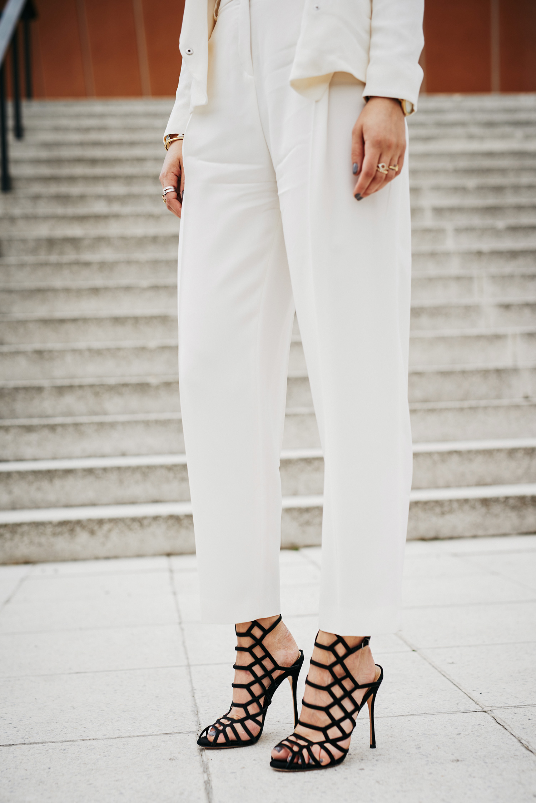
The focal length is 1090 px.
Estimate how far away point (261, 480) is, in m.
1.76
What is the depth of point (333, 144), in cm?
164.6
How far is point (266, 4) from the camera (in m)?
1.70
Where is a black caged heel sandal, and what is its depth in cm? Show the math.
Pixel: (332, 711)
Opposite edges: (303, 771), (369, 636)
Size in pixels = sqrt((369 - 303)**2 + (771 - 636)**2) = 150 px
True size ~ 22.9 cm
Distance from the camera = focal length * true size / size in pixels = 1090 * 22.9 / 150 = 166.4 cm
